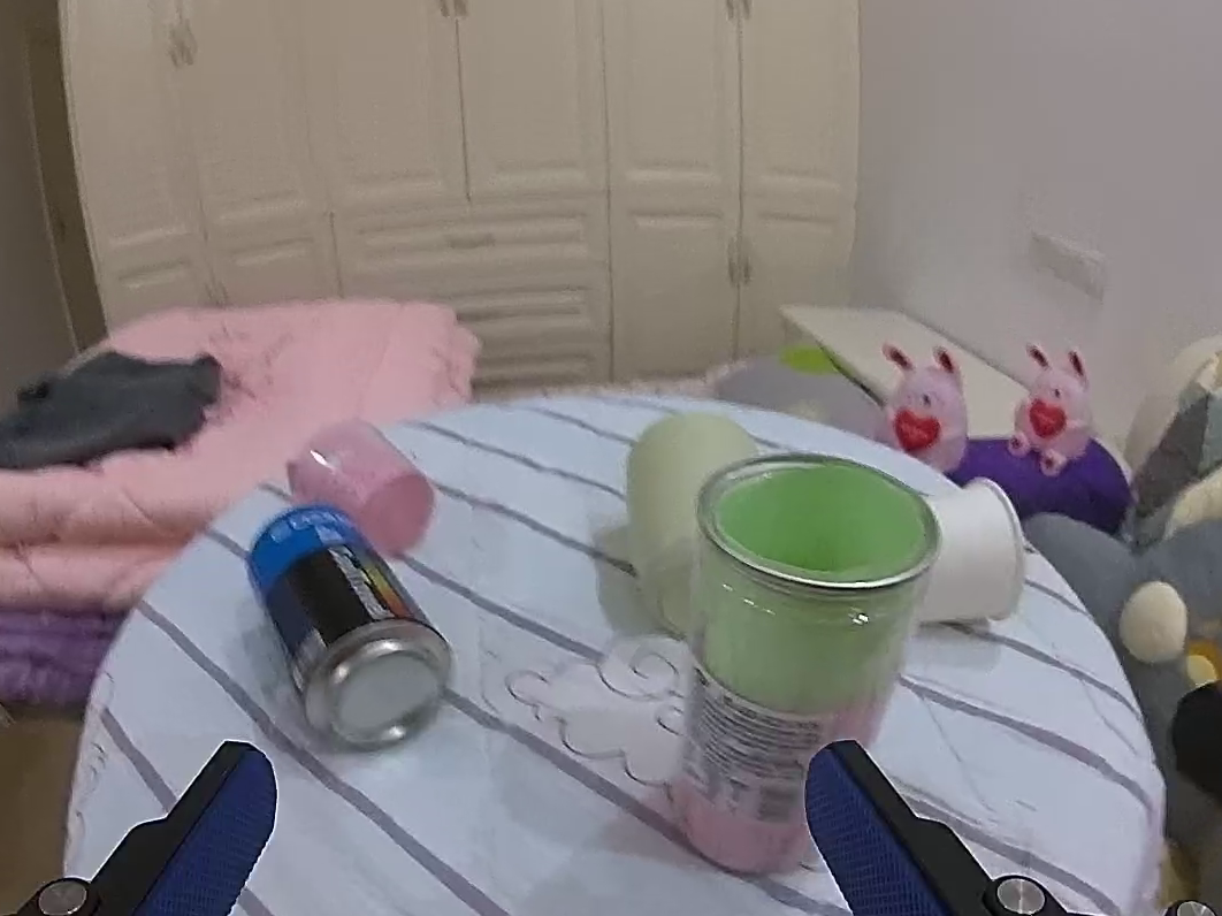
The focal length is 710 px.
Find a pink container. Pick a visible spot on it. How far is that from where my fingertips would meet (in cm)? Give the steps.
Where the fingertips would meet: pixel (534, 738), depth ≈ 13.1 cm
Pink container: pixel (350, 467), depth ≈ 38.1 cm
Ahead = object depth - fingertip depth = 38.1 - 13.1 = 25.0 cm
Right of the fingertips ≈ -10.2 cm
Down from the fingertips ≈ -8.2 cm
Straight-line distance = sqrt(ahead^2 + right^2 + down^2) = sqrt(25.0^2 + (-10.2)^2 + (-8.2)^2) = 28.2 cm
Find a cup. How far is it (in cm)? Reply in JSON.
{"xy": [681, 452], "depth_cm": 34.7}
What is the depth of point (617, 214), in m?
1.852
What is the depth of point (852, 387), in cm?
127.8
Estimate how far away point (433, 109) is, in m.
1.653
